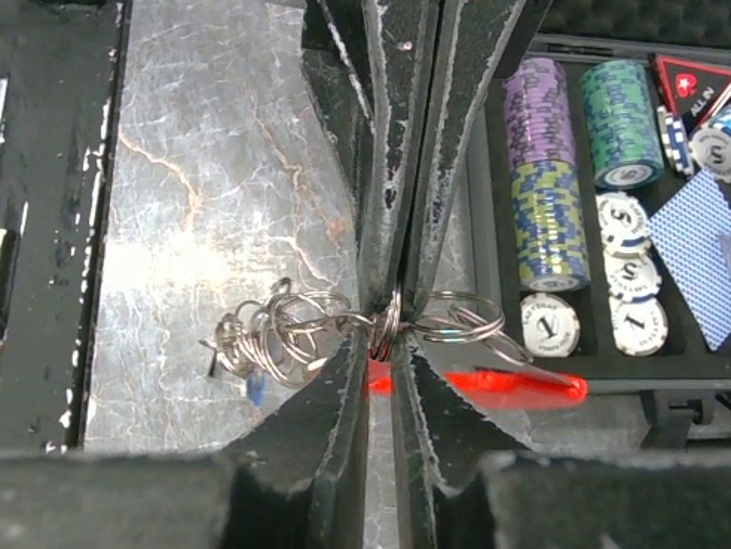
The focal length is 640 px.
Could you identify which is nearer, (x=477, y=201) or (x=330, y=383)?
(x=330, y=383)

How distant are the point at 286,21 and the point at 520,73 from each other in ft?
0.550

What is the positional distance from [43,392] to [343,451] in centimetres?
32.6

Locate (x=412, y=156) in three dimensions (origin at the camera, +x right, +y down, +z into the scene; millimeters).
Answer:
(9, -23, 124)

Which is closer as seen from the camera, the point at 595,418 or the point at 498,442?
the point at 498,442

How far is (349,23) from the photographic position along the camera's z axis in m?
0.149

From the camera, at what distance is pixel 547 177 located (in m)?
0.350

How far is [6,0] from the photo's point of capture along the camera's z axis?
41.1 centimetres

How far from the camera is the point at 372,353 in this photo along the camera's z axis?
5.38 inches

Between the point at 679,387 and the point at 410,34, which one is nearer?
the point at 410,34

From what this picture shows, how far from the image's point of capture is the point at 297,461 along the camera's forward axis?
7.6 centimetres

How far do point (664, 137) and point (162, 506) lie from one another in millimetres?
393

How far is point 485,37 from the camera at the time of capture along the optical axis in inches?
4.70

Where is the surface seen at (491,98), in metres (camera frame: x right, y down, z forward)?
(0.076, -0.106, 0.383)

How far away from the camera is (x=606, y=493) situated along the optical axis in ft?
0.107

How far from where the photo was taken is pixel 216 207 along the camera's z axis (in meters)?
0.396

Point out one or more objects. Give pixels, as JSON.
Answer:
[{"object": "blue-headed key", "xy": [256, 387]}]

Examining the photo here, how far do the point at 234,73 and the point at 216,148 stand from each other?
0.055 meters
